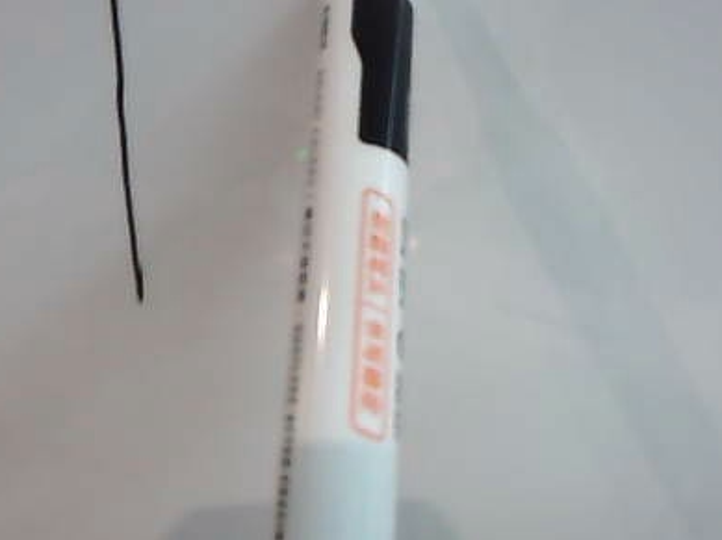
[INFO] pixel x=307, y=344 depth estimate: 4.2 in
[INFO] the marker pen at pixel x=355, y=307 depth: 4.2 in
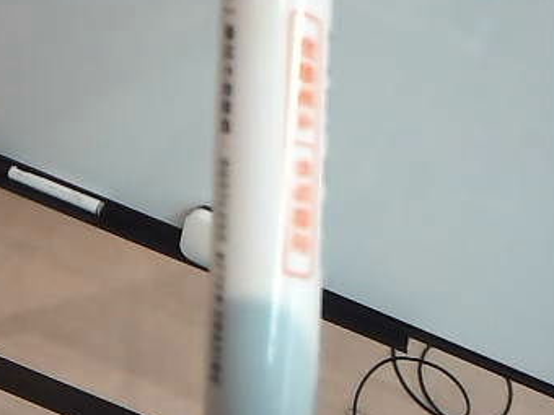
[INFO] the marker pen at pixel x=271, y=158 depth estimate: 3.4 in
[INFO] pixel x=18, y=145 depth: 32.1 in
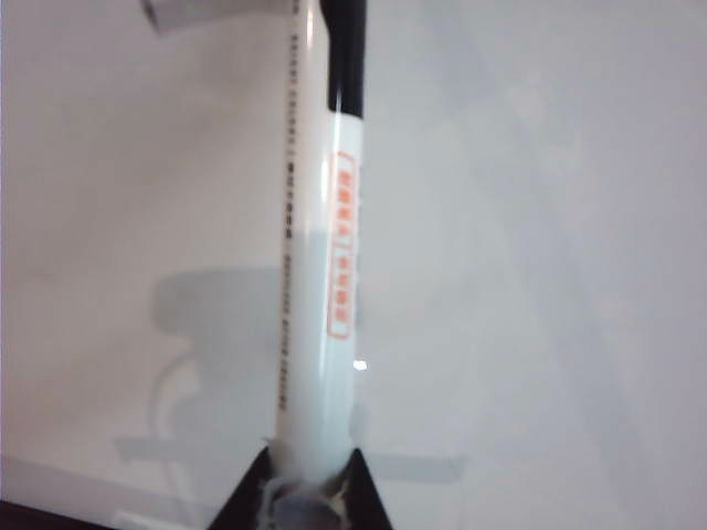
[INFO] the marker pen at pixel x=326, y=277 depth estimate: 3.4 in
[INFO] pixel x=336, y=161 depth: 3.4 in
